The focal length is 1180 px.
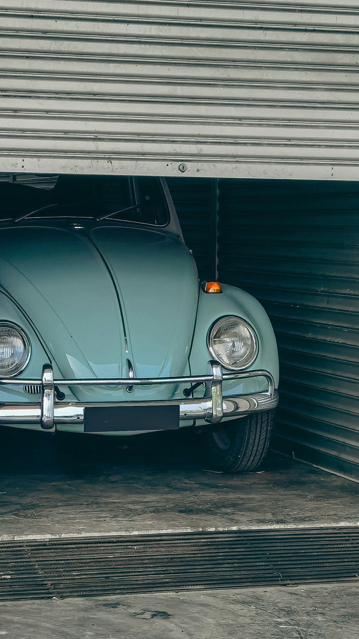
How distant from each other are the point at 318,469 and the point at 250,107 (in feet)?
7.62

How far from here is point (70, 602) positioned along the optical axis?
4455 mm

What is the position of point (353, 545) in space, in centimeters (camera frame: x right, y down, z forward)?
(75, 97, 512)

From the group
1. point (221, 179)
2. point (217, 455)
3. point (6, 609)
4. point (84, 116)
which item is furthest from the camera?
point (221, 179)

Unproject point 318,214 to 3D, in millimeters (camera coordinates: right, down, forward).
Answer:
(819, -618, 6889)

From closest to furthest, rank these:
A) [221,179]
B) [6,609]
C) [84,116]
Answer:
1. [6,609]
2. [84,116]
3. [221,179]

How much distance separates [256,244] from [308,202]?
95 cm

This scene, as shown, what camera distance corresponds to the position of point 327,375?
6.76 metres

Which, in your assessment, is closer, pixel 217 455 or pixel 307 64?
pixel 307 64

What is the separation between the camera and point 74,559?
15.9 ft

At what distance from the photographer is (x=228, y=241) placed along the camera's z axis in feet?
27.9

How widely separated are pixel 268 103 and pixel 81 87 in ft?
2.85

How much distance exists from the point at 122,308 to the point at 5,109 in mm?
1307

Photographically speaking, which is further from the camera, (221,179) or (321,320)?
(221,179)

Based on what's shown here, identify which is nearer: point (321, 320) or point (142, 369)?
point (142, 369)

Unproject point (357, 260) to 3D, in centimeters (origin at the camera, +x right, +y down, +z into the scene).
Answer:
(97, -32, 641)

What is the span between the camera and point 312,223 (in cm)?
697

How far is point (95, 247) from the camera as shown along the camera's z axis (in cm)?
634

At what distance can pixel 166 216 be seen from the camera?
23.3 ft

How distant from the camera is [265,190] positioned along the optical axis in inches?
306

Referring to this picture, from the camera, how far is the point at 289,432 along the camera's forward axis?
7274 mm

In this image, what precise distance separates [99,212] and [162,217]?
396 millimetres

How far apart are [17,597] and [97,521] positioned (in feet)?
2.96
